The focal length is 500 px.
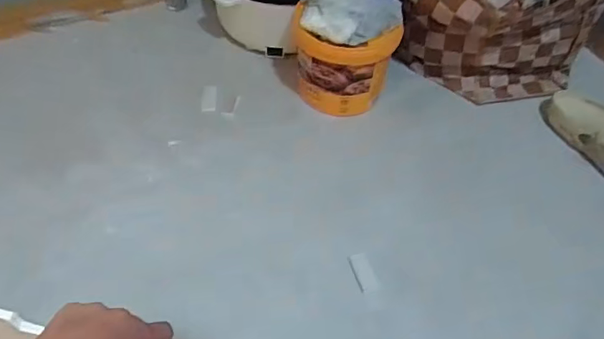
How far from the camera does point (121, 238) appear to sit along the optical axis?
73.3cm

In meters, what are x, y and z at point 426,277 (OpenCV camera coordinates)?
(0.179, 0.156, 0.721)

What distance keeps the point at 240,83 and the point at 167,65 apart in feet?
0.504

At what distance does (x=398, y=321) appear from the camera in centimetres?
67.6

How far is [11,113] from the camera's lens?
33.63 inches

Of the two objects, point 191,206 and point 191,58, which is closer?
point 191,206

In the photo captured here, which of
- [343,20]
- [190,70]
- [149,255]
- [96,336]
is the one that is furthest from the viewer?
[190,70]

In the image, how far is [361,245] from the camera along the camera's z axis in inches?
29.12

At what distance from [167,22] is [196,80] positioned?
194mm

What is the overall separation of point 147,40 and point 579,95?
0.852 meters

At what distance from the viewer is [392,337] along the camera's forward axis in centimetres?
66.6

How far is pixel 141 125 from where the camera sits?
2.846ft

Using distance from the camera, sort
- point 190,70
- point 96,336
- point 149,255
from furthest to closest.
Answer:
point 190,70 > point 149,255 > point 96,336

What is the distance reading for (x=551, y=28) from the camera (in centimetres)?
90.1

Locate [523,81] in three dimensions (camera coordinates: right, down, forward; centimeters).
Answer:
(43.5, -17.3, 98.3)

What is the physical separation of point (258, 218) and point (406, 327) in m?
0.261

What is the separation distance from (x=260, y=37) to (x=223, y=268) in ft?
1.562

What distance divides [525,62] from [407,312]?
56.0 cm

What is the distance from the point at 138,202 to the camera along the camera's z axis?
0.781m

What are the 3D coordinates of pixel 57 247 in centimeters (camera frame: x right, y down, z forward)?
(-35.2, 11.3, 71.7)

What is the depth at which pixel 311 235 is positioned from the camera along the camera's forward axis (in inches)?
28.91

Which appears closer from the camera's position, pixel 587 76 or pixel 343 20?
pixel 343 20

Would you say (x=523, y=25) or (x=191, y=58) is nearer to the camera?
(x=523, y=25)
